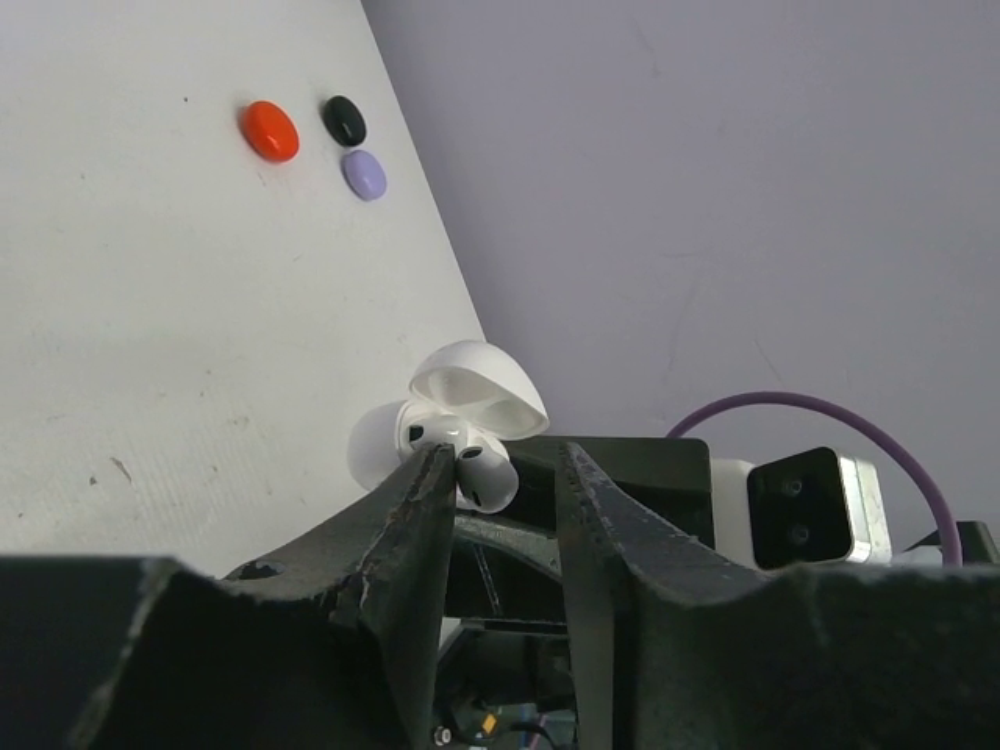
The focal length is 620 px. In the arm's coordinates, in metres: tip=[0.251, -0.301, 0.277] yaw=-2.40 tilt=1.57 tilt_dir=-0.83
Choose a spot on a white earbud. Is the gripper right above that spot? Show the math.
White earbud: at (488, 475)
Where the gripper would land: (468, 465)
Error right in the image ≈ 0.009 m
Error up in the image ≈ 0.003 m
Image right, in the arm's axes = (cos(yaw), sin(yaw)) = (cos(-2.40), sin(-2.40)) = (-0.737, -0.675)
Image up, in the arm's axes = (-sin(yaw), cos(yaw)) = (0.675, -0.737)
Move = error right * image right + error up * image up = 0.009 * (-0.737, -0.675) + 0.003 * (0.675, -0.737) = (-0.005, -0.008) m
Goal = tip + move = (0.251, -0.301) + (-0.005, -0.008) = (0.246, -0.309) m
Length of the move = sqrt((-0.005)^2 + (-0.008)^2) = 0.009 m
Lined up (within 0.02 m)? 0.009 < 0.02, so yes
